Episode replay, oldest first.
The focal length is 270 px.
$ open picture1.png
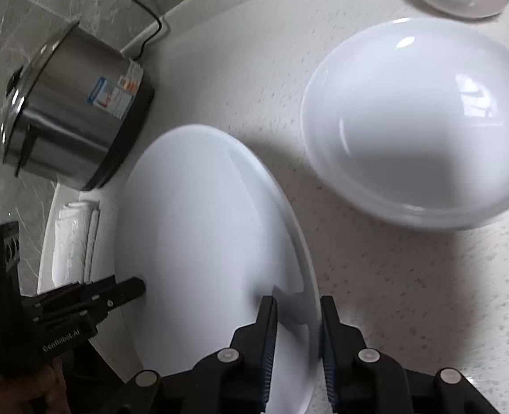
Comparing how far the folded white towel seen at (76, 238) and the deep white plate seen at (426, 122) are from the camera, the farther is the folded white towel.
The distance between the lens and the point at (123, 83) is 13.4 inches.
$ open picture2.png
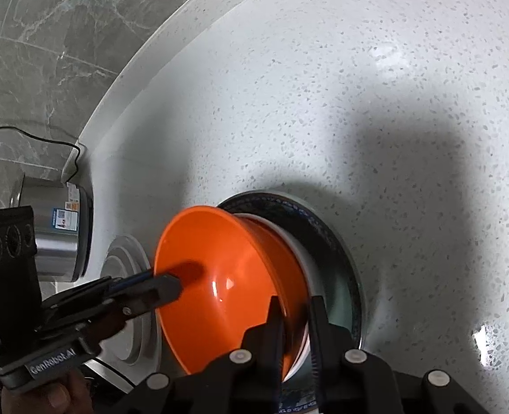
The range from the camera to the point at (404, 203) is 6.2 inches.
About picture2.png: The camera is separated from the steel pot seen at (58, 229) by 18.8 inches.
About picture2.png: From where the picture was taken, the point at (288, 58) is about 9.7 inches away.
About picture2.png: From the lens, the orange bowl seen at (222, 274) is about 6.5 inches away.
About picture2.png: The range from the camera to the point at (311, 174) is 8.2 inches.
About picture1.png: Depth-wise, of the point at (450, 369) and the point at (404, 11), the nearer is the point at (450, 369).
